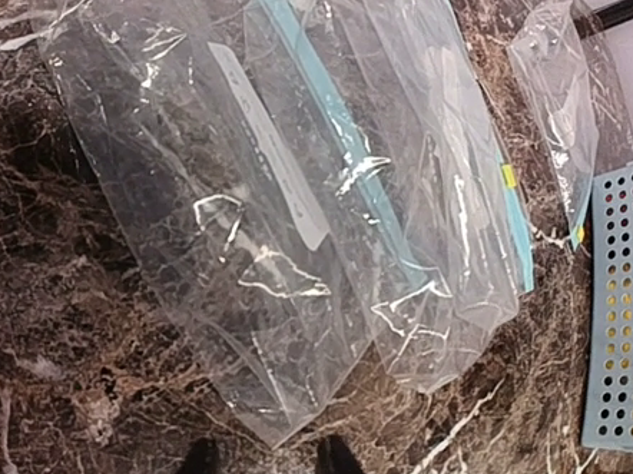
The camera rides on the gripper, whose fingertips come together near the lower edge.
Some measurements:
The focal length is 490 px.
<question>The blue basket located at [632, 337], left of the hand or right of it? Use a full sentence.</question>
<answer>The blue basket located at [632, 337] is positioned to the gripper's right.</answer>
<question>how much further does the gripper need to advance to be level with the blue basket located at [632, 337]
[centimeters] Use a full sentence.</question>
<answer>The forward distance from the fingertips along the approach axis to the blue basket located at [632, 337] is 19.1cm.</answer>
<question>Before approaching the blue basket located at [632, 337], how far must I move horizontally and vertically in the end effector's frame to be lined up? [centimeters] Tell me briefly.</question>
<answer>It's 32.2cm to the right and 15.9cm down.</answer>
